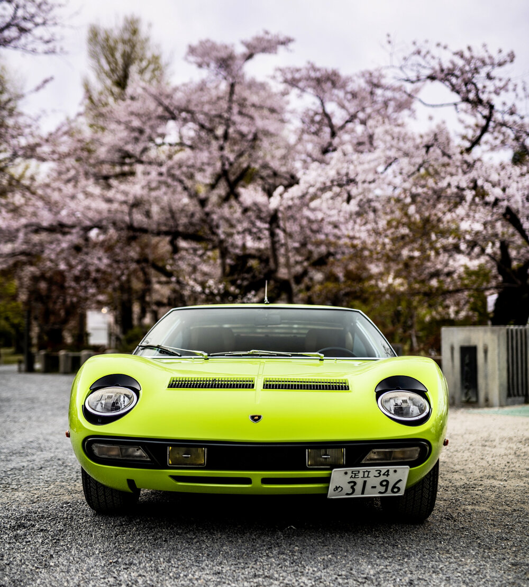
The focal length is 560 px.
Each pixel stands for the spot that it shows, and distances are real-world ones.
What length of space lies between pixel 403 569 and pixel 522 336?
6.34 metres

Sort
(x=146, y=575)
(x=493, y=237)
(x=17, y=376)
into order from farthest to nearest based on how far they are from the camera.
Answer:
1. (x=17, y=376)
2. (x=493, y=237)
3. (x=146, y=575)

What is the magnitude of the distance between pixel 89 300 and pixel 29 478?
68.7 feet

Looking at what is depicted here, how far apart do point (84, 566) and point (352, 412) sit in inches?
49.2

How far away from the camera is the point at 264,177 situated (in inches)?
705

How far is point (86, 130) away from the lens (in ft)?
82.6

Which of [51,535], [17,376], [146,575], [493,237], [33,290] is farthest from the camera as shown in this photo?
[33,290]

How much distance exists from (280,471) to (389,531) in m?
0.72

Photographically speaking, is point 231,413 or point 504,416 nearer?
point 231,413

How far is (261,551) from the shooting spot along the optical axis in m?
2.35

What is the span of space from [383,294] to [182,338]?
969 centimetres

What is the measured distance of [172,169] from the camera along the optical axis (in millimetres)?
17703

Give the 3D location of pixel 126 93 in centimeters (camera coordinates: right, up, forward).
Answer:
(-449, 651, 1817)

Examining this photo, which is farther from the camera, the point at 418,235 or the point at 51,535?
the point at 418,235

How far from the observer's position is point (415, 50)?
10.6 m

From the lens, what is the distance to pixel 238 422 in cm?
236

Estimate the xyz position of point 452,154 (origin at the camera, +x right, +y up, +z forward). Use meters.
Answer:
(3.51, 2.58, 10.41)

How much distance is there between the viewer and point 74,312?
83.3ft

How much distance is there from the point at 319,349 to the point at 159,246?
2565 centimetres

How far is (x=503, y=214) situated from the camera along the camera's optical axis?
32.5 ft

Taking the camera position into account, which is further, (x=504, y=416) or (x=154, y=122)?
(x=154, y=122)

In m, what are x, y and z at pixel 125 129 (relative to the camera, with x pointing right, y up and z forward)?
(-4.34, 5.09, 17.39)

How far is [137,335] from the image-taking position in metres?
16.9
